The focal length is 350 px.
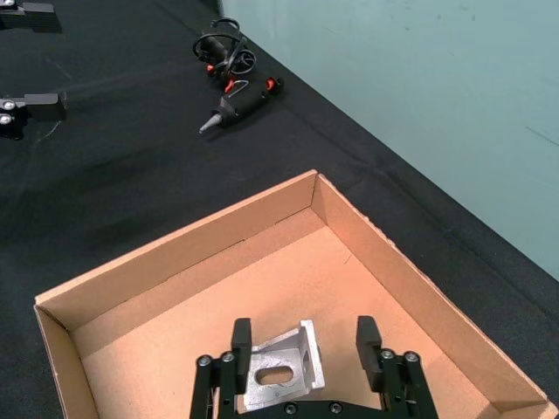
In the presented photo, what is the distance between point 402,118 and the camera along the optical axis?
66.8cm

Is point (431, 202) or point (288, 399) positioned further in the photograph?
point (431, 202)

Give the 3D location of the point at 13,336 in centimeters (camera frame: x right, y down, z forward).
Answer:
(-16.5, 7.9, 21.2)

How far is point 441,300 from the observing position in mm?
214

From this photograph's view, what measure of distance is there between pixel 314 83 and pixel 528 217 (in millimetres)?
546

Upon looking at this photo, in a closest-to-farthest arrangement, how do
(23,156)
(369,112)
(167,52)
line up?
(23,156), (167,52), (369,112)

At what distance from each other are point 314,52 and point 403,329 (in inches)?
28.47

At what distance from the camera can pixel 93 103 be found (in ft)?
1.195

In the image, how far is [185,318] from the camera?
0.228 metres

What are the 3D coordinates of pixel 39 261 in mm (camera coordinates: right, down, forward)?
(-172, 37, 245)

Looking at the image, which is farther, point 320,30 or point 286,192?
point 320,30

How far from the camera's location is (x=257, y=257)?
0.261 m

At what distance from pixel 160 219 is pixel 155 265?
0.061m

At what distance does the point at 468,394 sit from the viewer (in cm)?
21.3

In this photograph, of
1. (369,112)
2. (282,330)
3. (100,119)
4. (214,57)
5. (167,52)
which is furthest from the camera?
(369,112)

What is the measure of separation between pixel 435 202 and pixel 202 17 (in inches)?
17.02

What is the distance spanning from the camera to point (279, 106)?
0.389 m

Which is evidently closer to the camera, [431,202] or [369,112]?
[431,202]

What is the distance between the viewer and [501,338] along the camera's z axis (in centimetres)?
23.9

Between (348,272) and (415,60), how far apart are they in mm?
489

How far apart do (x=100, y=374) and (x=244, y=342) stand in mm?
117

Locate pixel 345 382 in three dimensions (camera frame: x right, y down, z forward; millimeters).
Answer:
(41, 107, 212)

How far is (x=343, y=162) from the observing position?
0.337m
